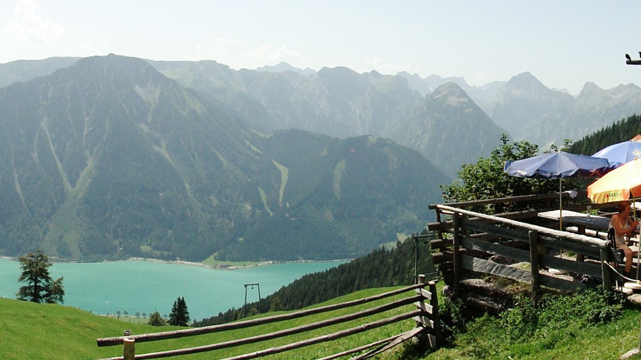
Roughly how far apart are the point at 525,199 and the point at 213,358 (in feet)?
65.6

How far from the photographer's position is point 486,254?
15.2 meters

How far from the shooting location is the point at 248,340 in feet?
49.7

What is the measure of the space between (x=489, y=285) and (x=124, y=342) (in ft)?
24.2

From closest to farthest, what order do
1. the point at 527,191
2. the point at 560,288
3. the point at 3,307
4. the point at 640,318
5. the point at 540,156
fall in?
the point at 640,318 < the point at 560,288 < the point at 540,156 < the point at 527,191 < the point at 3,307

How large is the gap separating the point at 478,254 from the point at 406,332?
3.64 metres

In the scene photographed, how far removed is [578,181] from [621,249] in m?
14.5

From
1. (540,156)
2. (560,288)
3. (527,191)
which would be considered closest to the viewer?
(560,288)

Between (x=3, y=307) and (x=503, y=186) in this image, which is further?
(x=3, y=307)

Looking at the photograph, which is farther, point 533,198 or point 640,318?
point 533,198

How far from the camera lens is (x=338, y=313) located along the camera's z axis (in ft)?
148

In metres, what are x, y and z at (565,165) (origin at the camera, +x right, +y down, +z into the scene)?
(6.36, -0.36, 17.46)

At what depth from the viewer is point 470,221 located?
16.3m

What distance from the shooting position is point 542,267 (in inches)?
525

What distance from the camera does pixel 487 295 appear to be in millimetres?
14907

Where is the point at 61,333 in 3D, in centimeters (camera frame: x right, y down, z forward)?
(-1563, 946, 4521)

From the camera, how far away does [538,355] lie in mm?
11190

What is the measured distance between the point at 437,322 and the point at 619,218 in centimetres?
446

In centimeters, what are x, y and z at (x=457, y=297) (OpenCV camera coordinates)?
(313, 267, 1549)

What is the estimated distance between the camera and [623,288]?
458 inches

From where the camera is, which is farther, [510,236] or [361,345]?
[361,345]

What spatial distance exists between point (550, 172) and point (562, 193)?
12.7ft

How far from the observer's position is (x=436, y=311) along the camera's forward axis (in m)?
14.9
